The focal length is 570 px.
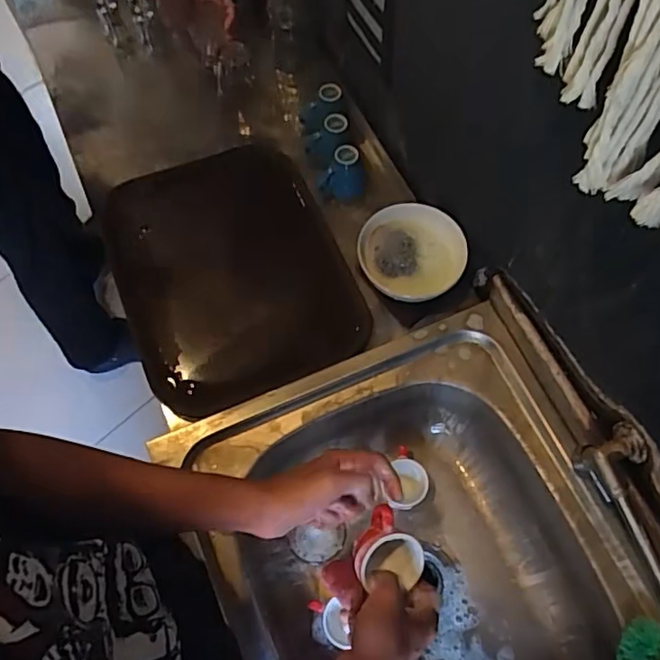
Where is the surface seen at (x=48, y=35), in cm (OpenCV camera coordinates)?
(-49.4, -51.9, 108.6)

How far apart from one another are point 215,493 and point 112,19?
0.906m

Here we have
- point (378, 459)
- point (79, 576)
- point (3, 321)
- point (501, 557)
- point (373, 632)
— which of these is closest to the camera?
point (79, 576)

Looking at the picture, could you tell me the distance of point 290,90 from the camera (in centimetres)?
105.2

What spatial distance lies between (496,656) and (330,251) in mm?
631

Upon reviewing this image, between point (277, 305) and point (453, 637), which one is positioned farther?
point (277, 305)

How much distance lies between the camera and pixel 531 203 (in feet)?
2.770

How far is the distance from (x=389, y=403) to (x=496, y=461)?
18.0 cm

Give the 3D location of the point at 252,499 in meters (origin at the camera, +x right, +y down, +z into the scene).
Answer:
(-0.067, 0.147, 0.497)

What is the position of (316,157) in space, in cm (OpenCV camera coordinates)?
(-1.9, -27.0, 91.9)

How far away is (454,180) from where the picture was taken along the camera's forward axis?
0.866 m

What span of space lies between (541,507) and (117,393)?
4.064 feet

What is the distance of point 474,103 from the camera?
2.497 ft

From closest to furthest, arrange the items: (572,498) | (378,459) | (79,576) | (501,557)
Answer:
(79,576) < (378,459) < (572,498) < (501,557)

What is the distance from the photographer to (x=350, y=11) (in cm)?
86.0

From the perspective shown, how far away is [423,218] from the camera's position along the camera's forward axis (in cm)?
81.2

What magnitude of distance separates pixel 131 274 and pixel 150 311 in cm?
20.1

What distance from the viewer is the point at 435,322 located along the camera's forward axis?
775 millimetres

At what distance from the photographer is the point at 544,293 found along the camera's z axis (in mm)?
674

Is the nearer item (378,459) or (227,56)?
(378,459)

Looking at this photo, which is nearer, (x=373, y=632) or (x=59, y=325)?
(x=373, y=632)

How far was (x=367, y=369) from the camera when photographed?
2.463ft

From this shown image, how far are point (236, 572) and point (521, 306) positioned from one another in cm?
46.9
